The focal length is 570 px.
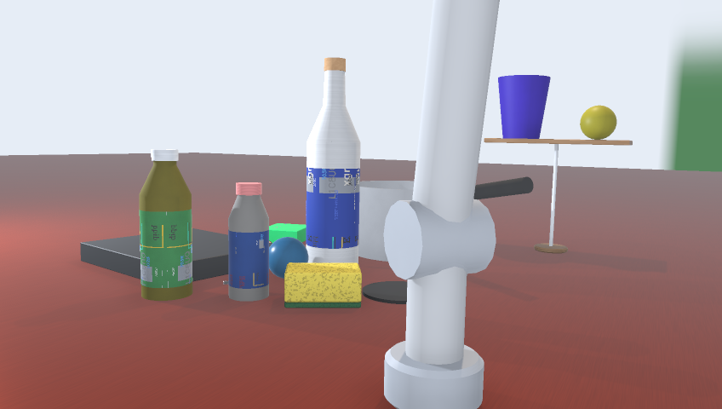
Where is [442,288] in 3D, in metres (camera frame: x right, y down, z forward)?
(0.056, 0.058, 0.393)

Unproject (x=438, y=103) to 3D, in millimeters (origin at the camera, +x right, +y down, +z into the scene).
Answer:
(50, -66, 371)

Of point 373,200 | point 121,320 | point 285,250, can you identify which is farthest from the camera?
point 373,200

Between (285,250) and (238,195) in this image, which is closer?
(238,195)

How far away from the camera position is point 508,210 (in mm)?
1608

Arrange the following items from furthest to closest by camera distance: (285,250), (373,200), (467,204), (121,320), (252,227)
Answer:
1. (373,200)
2. (285,250)
3. (252,227)
4. (121,320)
5. (467,204)

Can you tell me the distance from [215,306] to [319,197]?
21.5 cm

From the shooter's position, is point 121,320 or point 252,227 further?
point 252,227

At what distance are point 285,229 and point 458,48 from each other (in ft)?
2.37

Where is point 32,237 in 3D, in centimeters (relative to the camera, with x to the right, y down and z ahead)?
(-60.4, 6.0, 105.2)

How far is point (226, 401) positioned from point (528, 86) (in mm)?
765

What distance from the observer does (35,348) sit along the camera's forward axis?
0.51 metres

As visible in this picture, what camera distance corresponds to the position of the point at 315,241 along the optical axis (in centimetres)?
79.4

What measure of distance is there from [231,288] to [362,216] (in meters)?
0.30

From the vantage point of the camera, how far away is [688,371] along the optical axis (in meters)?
0.49

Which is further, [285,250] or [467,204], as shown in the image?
[285,250]

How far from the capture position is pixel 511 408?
16.18 inches

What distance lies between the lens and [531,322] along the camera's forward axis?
0.61m

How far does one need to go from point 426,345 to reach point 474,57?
19.7 cm

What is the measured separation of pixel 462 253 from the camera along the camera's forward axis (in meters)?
0.39

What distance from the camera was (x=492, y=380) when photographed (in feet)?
1.51

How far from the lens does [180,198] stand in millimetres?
661

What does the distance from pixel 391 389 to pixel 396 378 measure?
12mm
